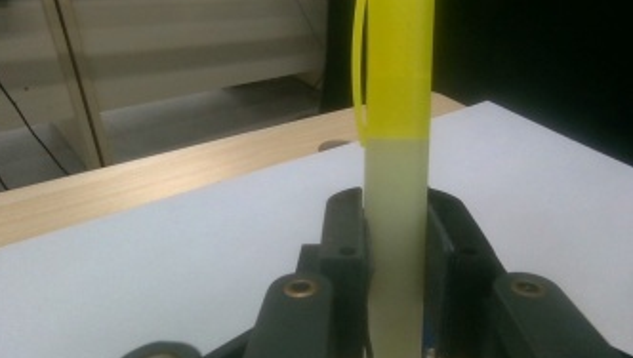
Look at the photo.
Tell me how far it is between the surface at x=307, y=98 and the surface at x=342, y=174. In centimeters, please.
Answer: 185.2
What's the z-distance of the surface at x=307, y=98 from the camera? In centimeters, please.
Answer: 218.7
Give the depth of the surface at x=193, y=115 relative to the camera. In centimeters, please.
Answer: 190.8
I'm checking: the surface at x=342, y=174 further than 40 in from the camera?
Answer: Nope.
